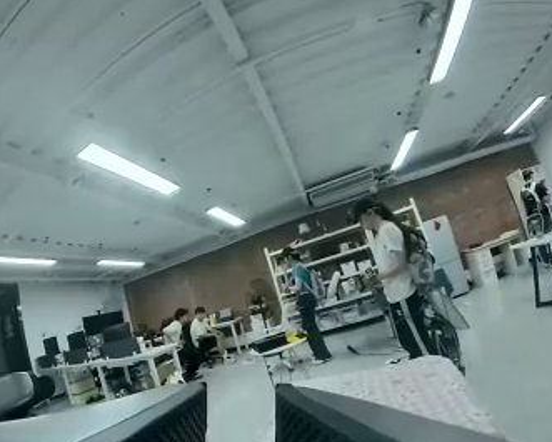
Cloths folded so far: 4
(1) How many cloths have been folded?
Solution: 4 cloths
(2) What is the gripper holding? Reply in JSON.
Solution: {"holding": null}
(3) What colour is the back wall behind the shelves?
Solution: The back wall is brown.
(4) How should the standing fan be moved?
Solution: Hold it by its stand, keeping it upright.
(5) Say the depth of the spot at [449, 396]. (Unit: meters)
Solution: 0.56 m
(6) Between the surface at [55, 117] and the surface at [319, 189], which is at greater depth?
Solution: the surface at [319, 189]
(7) How far is the spot at [449, 396] located from the surface at [74, 221]? (Unit: meters)
Solution: 4.39 m
